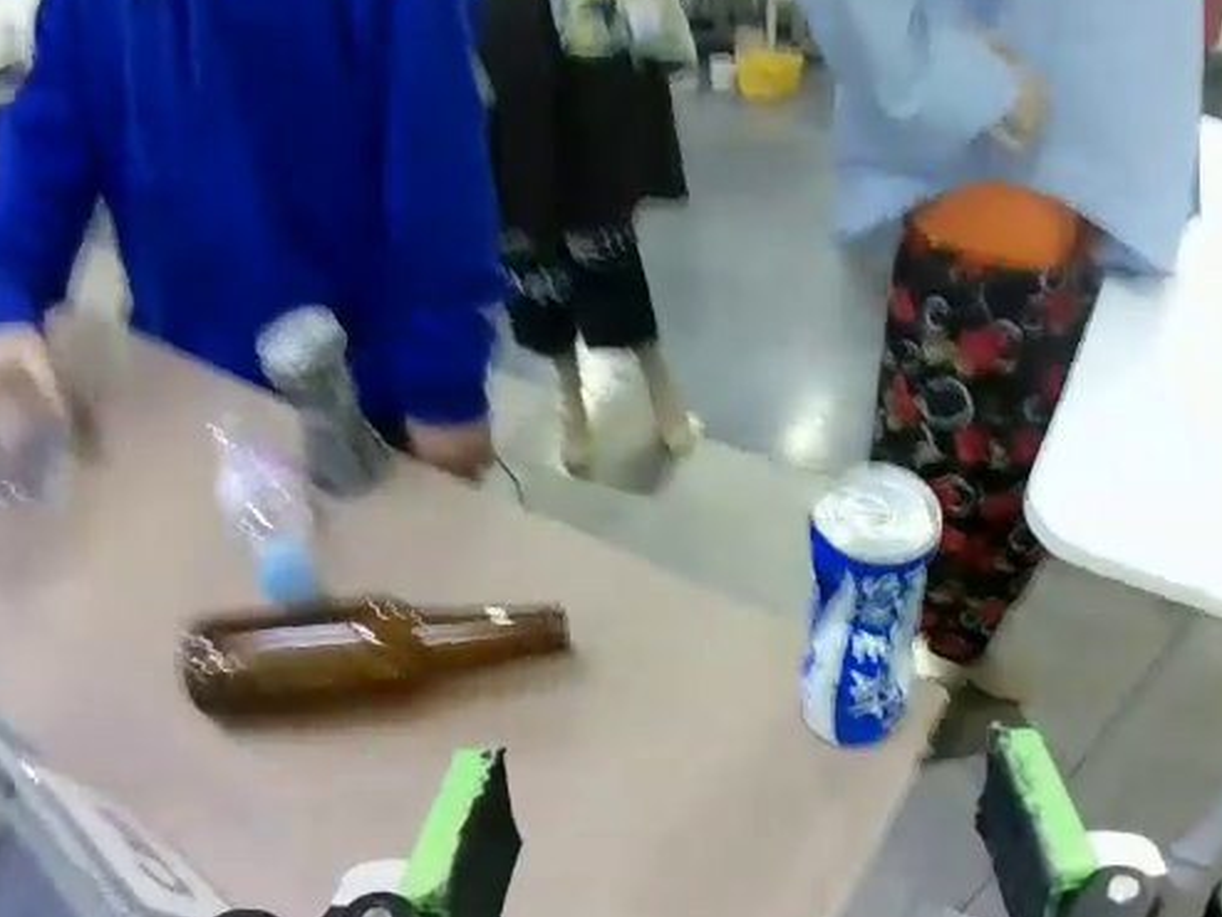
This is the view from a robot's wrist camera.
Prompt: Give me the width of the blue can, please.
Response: roughly 1.8 inches

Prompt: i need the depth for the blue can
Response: 13.7 inches.

